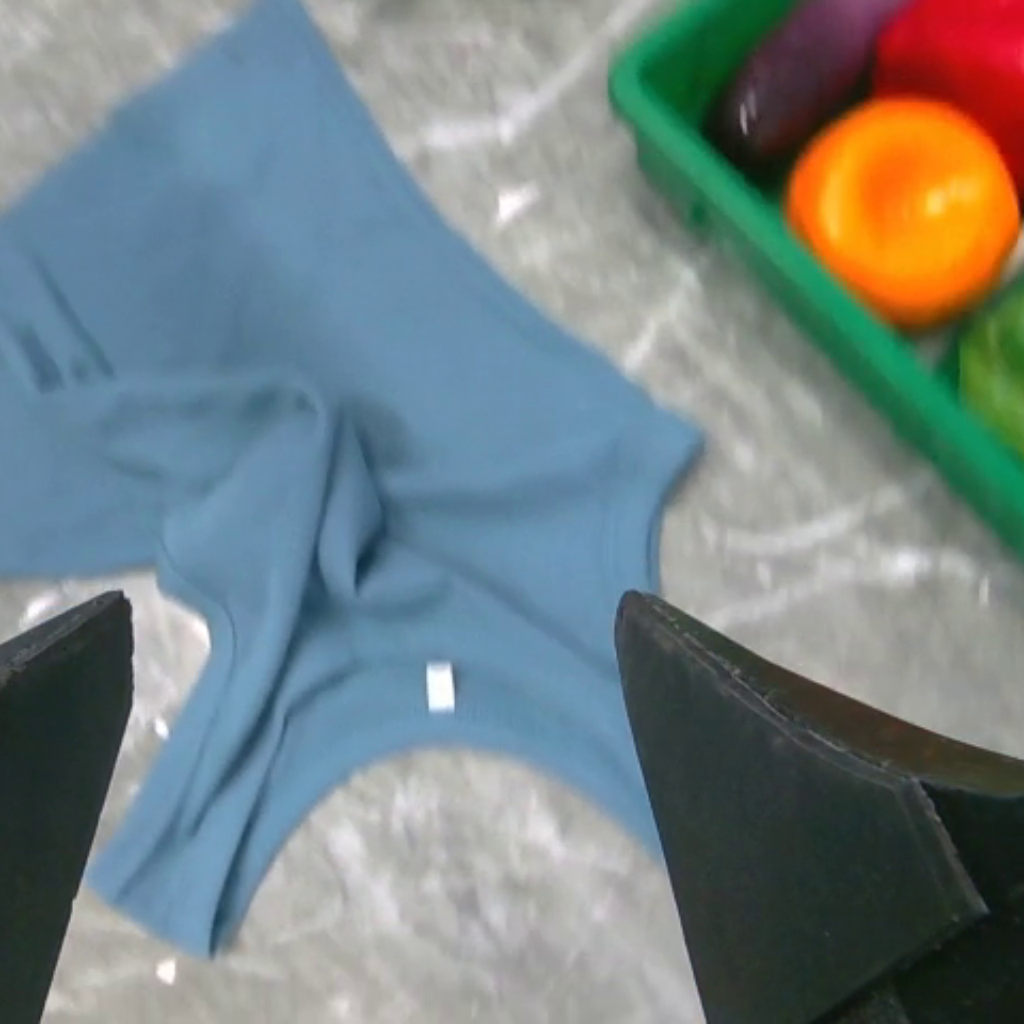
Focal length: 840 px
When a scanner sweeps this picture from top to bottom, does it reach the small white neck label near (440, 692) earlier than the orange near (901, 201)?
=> no
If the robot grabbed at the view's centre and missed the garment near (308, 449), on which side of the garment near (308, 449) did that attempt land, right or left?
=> right
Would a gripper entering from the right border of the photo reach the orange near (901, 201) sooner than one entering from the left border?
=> yes
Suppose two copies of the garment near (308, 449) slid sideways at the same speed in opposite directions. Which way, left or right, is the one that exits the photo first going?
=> left
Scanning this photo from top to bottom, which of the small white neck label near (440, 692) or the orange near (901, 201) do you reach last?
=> the small white neck label
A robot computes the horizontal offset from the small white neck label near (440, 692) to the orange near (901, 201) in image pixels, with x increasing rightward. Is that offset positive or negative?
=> positive
